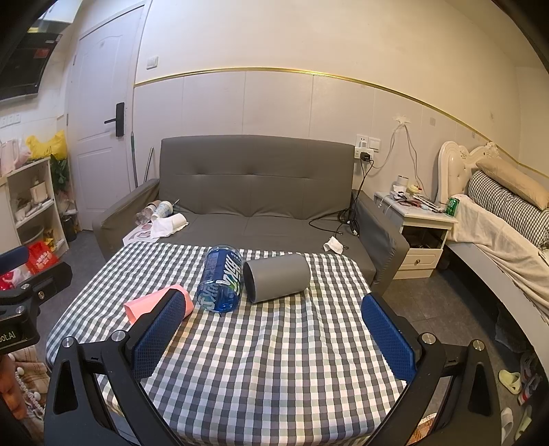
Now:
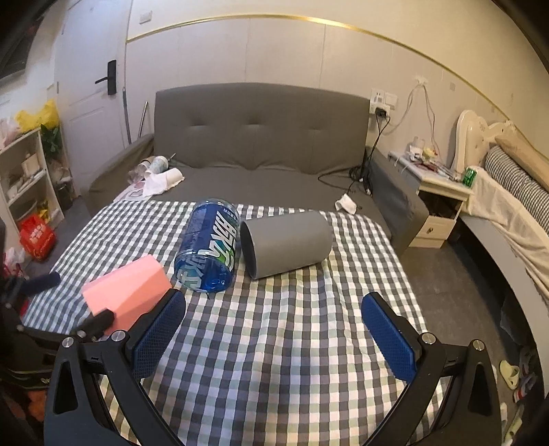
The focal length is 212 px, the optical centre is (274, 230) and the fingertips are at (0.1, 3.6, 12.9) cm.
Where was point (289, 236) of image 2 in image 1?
[280, 271]
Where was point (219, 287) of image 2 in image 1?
[228, 308]
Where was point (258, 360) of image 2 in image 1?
[257, 355]
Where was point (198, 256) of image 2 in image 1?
[212, 287]
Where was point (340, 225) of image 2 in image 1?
[321, 263]
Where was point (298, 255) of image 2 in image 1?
[285, 285]
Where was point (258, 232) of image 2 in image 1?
[256, 269]
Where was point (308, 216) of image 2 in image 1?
[294, 257]
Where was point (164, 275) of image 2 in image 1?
[189, 299]
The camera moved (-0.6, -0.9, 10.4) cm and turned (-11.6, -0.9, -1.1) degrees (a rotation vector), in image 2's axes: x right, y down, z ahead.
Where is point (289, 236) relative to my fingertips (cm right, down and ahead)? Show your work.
In image 1: (280, 271)
Lens distortion: small
Corrected for the turn = (280, 271) rotated by (11.6, 0.9, 1.1) degrees = (283, 228)
Shift in y = 228 - 236 = -8 px, too small to triangulate
Estimated depth: about 23.9 cm
Right of the camera = (x - centre x) * depth / focal length = (289 - 274) * 23.9 / 212 = 1.7 cm
Down from the camera = (y - centre y) * depth / focal length = (236 - 230) * 23.9 / 212 = 0.7 cm
From the fingertips = (right, down, depth) - fingertips = (1.7, 0.7, 23.9) - (0.1, 3.6, 12.9) = (1.6, -2.9, 11.0) cm
Between the fingers? no
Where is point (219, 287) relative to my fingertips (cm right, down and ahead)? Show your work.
In image 1: (228, 308)
Lens distortion: too large to triangulate
Estimated depth: about 23.1 cm
Right of the camera: about -6.3 cm
Down from the camera: about 6.5 cm
From the fingertips = (right, down, depth) - fingertips = (-6.3, 6.5, 23.1) - (0.1, 3.6, 12.9) = (-6.4, 2.9, 10.2) cm
Between the fingers? no
